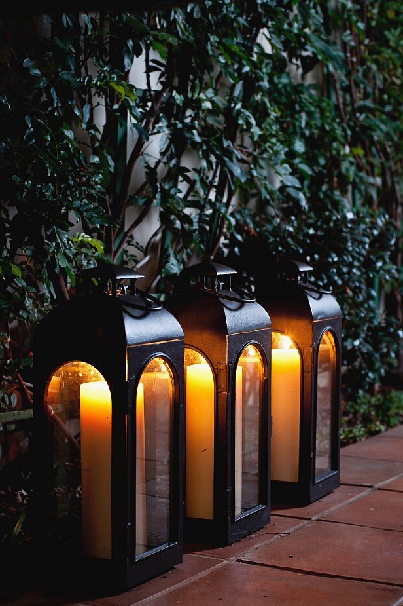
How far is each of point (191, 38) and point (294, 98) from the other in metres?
1.38

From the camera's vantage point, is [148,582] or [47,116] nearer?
[148,582]

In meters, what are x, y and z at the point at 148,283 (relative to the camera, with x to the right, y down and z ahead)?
(-0.31, -0.11, 4.72)

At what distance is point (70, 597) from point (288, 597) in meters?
0.75

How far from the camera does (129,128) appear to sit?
163 inches

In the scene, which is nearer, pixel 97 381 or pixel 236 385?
pixel 97 381

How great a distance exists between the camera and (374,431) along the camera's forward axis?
18.9 ft

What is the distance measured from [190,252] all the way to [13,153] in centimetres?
176

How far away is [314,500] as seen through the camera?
12.9 feet

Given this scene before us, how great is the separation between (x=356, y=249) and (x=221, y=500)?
101 inches

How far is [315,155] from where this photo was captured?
6107 mm

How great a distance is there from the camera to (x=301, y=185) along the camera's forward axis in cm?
588

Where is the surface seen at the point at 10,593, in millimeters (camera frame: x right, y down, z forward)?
(-667, 1010, 2828)

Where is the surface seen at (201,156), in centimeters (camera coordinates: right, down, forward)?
(0, -82, 453)

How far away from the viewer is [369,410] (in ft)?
20.7

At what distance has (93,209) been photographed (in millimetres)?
3589

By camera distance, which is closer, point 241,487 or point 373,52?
point 241,487

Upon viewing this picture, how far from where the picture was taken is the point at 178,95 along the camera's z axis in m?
4.34

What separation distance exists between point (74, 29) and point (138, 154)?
0.74 meters

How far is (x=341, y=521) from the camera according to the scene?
366 centimetres

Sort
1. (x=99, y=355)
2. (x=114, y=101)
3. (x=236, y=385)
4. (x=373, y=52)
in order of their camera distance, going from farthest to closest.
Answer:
(x=373, y=52) → (x=114, y=101) → (x=236, y=385) → (x=99, y=355)

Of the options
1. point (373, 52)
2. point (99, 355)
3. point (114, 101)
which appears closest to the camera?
point (99, 355)

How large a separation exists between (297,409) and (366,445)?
155cm
